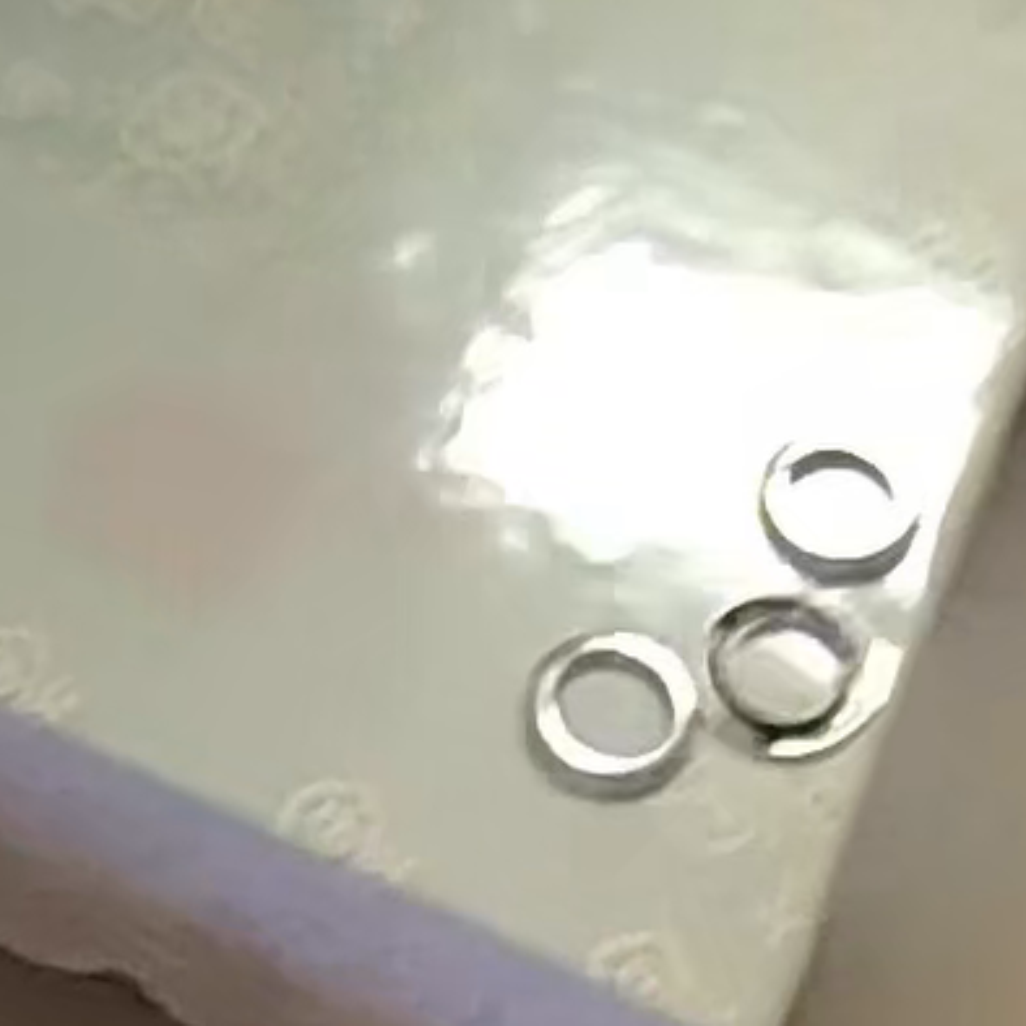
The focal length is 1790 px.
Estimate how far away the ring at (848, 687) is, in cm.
65.7
